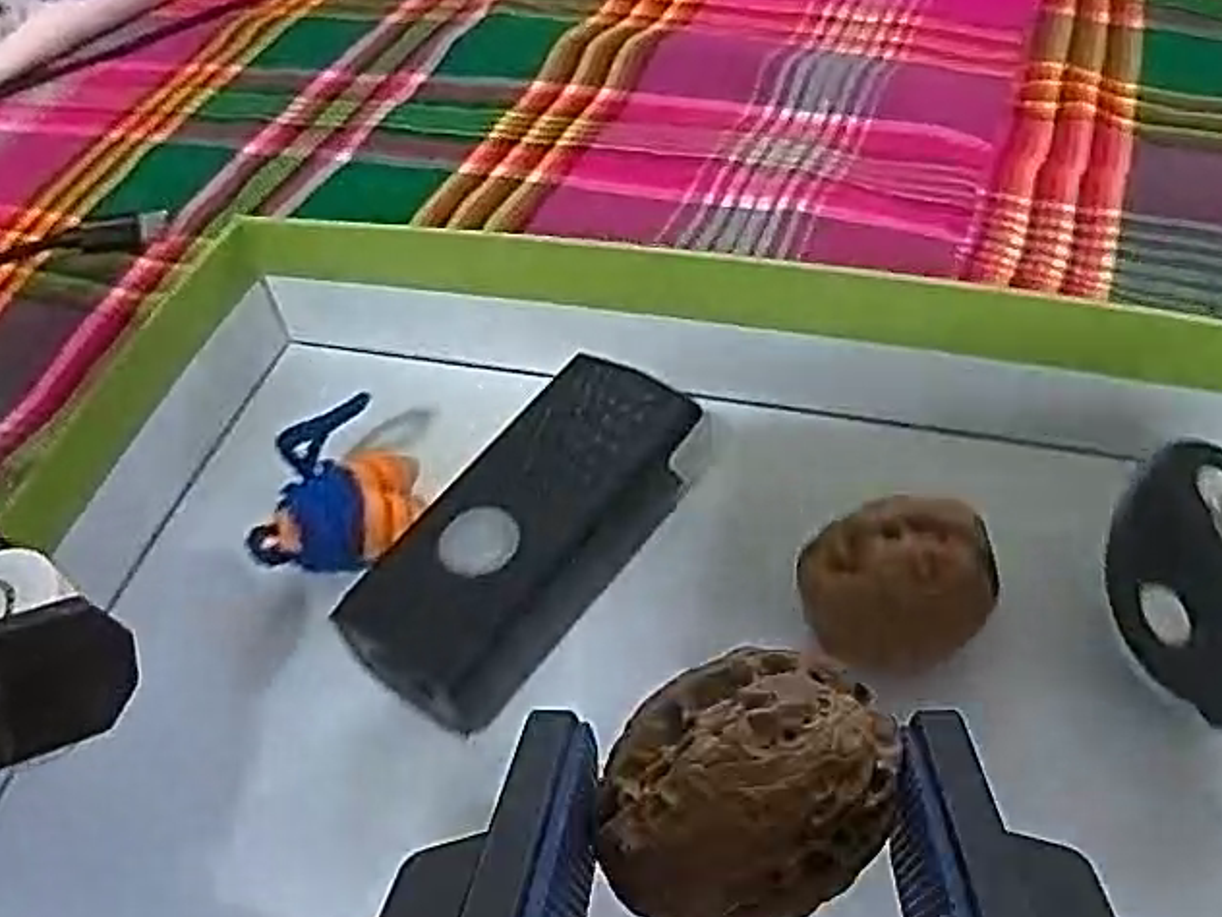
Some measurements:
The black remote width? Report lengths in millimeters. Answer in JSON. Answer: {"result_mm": 29}
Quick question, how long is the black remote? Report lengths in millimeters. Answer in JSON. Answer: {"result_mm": 66}
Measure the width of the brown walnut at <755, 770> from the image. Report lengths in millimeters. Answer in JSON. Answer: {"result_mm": 31}
